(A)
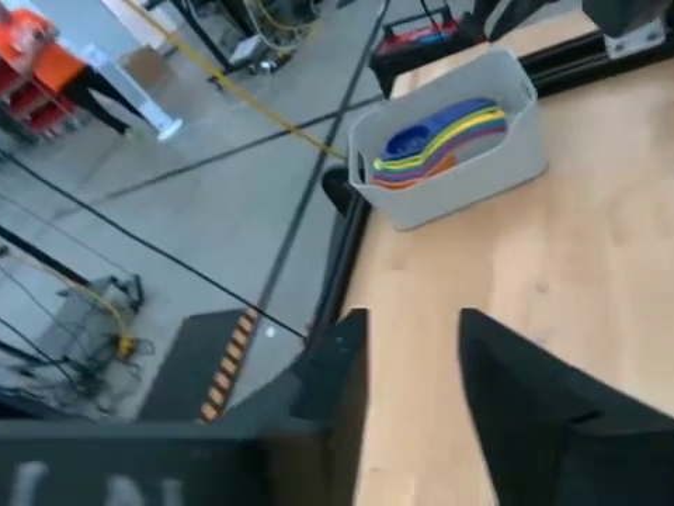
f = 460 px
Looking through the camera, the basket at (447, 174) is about 0.44 m away.
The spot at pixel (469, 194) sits 0.46 m from the camera.
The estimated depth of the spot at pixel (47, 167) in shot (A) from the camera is 5.66 m.
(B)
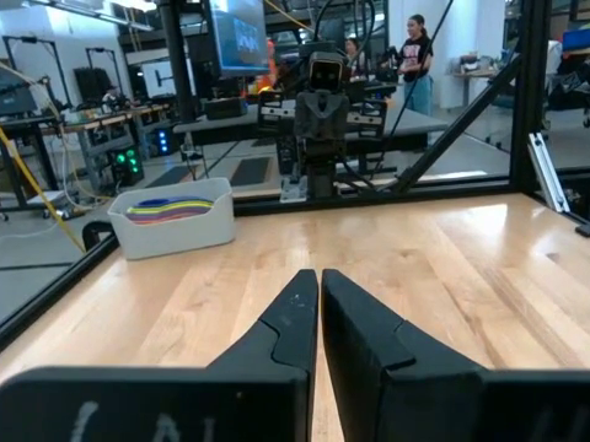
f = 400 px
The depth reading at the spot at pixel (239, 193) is 0.85 m.
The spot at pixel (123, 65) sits 5.26 m from the camera.
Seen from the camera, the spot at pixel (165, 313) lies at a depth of 0.46 m.
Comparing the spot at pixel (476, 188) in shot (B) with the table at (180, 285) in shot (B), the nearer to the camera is the table at (180, 285) in shot (B).
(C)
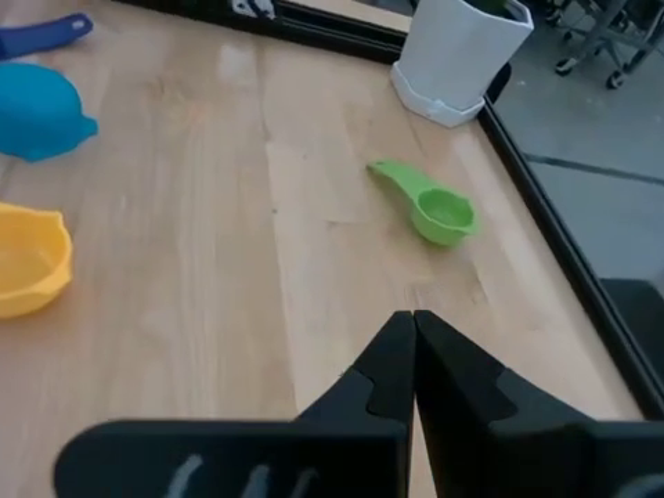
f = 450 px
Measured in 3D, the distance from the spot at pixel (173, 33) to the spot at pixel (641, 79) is 4.51 m.
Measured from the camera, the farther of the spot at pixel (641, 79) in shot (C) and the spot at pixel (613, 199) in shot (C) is the spot at pixel (641, 79) in shot (C).
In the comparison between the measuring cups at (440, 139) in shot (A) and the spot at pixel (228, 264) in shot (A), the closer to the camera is the measuring cups at (440, 139) in shot (A).
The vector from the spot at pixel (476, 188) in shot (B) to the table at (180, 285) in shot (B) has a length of 0.55 m.
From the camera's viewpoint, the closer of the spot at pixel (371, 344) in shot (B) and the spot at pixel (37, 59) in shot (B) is the spot at pixel (371, 344) in shot (B).
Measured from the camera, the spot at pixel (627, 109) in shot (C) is 3.17 m away.
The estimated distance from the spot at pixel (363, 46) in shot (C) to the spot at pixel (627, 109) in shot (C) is 3.46 m.
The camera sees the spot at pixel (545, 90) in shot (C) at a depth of 2.93 m.
